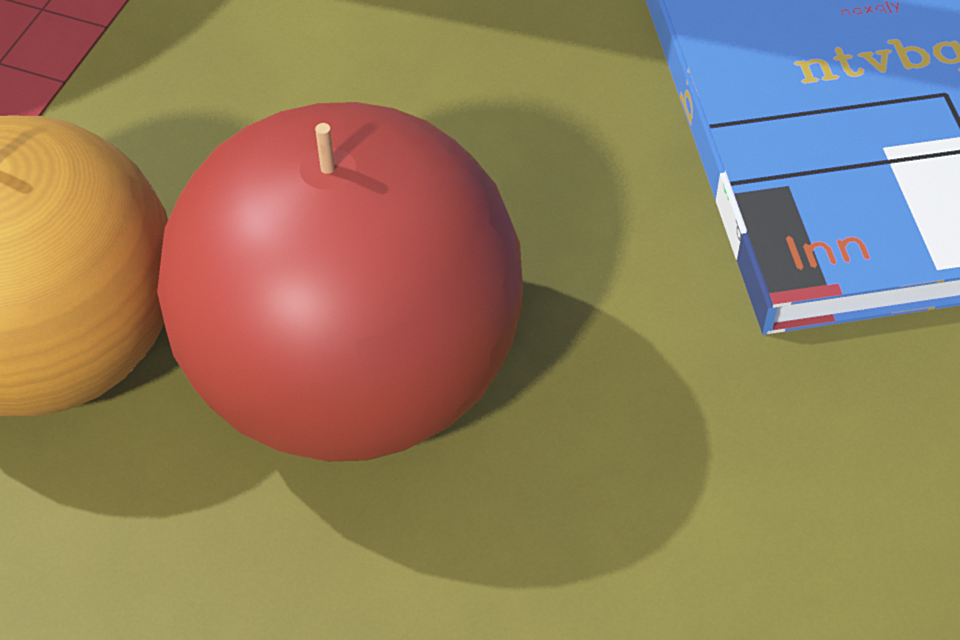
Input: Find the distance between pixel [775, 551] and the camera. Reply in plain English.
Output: About 12.2in from the camera.
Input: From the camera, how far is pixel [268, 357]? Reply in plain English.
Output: I'd estimate 11.0in.
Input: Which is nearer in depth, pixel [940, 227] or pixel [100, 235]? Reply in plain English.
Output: It's pixel [100, 235].
